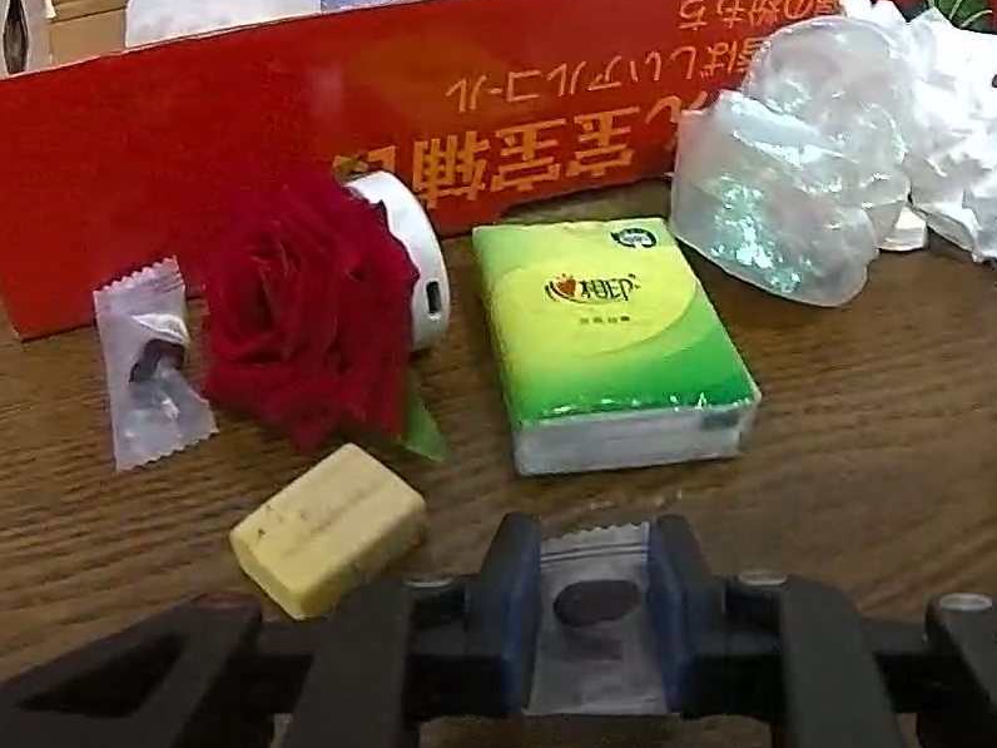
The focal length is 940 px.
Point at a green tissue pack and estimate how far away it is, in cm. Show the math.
Position in the image: (609, 348)
Edges: (495, 355), (725, 330)
Apparent size = √((725 - 495)² + (355 - 330)²) = 231 px
Actual size ≈ 5.0 cm
Depth = focal length · actual size / apparent size = 940 · 5.0 / 231 = 20.3 cm
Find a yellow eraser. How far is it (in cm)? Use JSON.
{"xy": [330, 530], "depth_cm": 16.0}
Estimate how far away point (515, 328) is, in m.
0.195
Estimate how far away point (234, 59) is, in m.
0.185
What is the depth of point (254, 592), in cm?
16.1
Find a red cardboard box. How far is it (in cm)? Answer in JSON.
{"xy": [252, 123], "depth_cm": 19.8}
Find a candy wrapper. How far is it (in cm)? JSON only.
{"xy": [152, 367], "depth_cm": 19.1}
